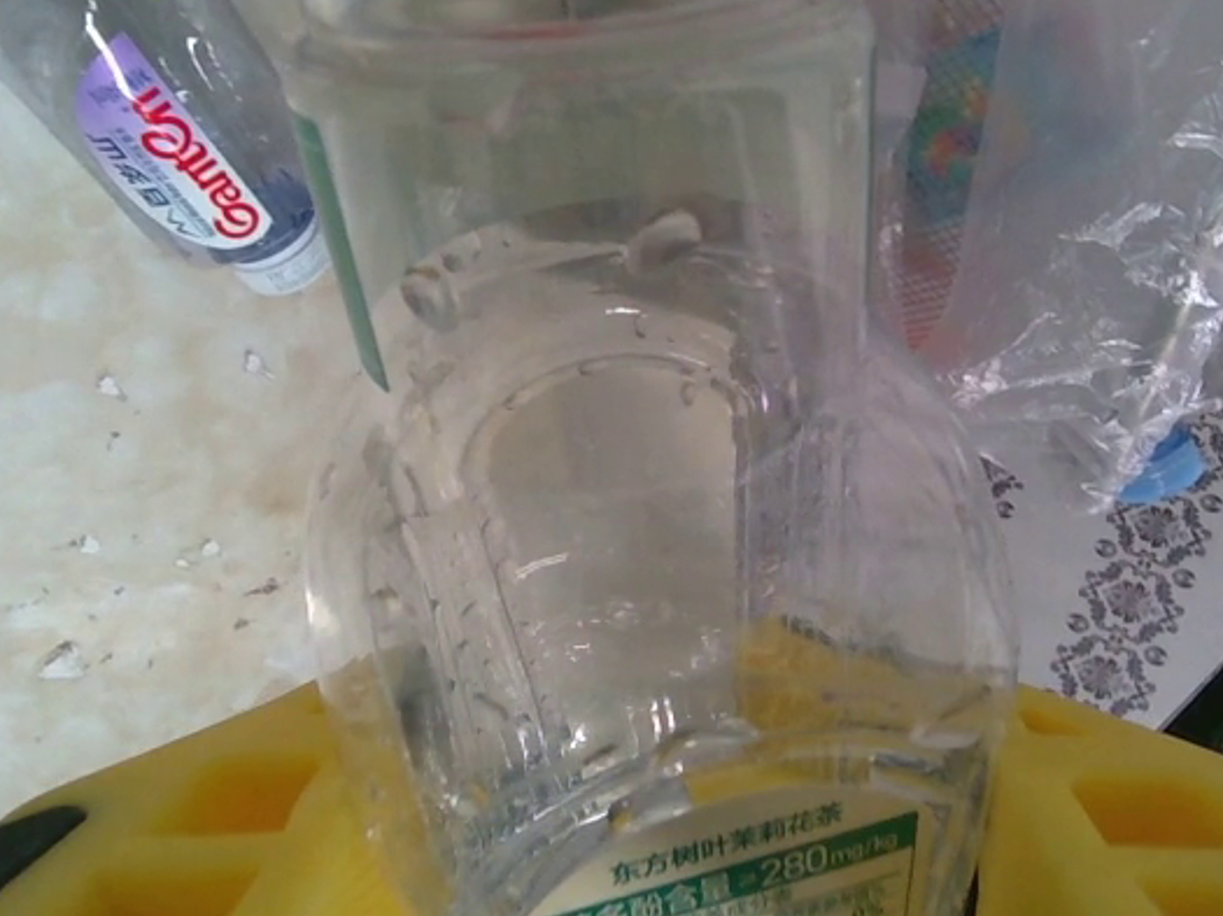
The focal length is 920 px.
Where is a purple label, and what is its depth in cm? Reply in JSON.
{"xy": [143, 136], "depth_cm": 21.6}
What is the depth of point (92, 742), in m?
0.32
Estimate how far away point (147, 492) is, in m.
0.31
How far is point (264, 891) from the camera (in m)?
0.06
